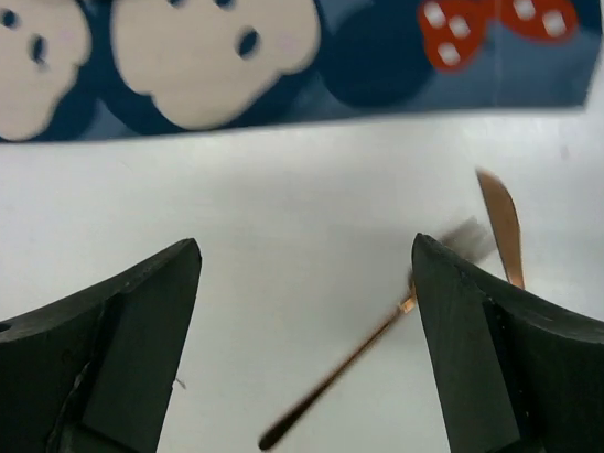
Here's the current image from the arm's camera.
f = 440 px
After exchanging the two side halves of this picture, would the right half contain the shiny copper-coloured fork at x=468, y=240?
No.
From the camera's view, which way should the gripper move to get away from the shiny copper-coloured fork at x=468, y=240: left or right?
Left.
